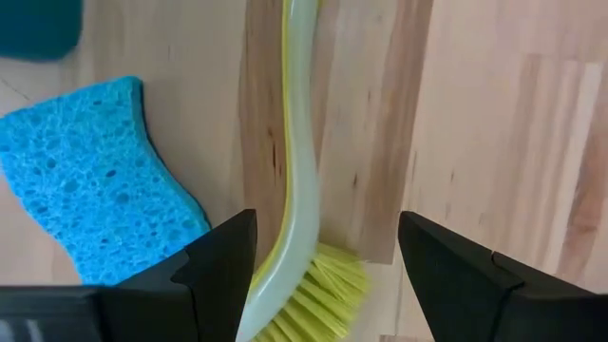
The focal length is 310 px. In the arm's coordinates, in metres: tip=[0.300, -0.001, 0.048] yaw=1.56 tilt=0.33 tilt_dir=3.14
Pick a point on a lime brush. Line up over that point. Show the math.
Lime brush: pixel (296, 248)
Spot straight below the gripper: (326, 209)
Offset right in the picture ≈ -0.014 m
Offset up in the picture ≈ -0.013 m
Picture right, in the arm's axes = (cos(yaw), sin(yaw)) = (cos(1.56), sin(1.56)) = (0.011, 1.000)
Picture up, in the arm's axes = (-sin(yaw), cos(yaw)) = (-1.000, 0.011)
Move = offset right * picture right + offset up * picture up = -0.014 * (0.011, 1.000) + (-0.013) * (-1.000, 0.011) = (0.013, -0.014) m
New position = tip + move = (0.300, -0.001) + (0.013, -0.014) = (0.313, -0.015) m
Length of the move = sqrt(0.013^2 + (-0.014)^2) = 0.019 m
Lined up before moving (within 0.02 m)? 0.019 < 0.02, so yes
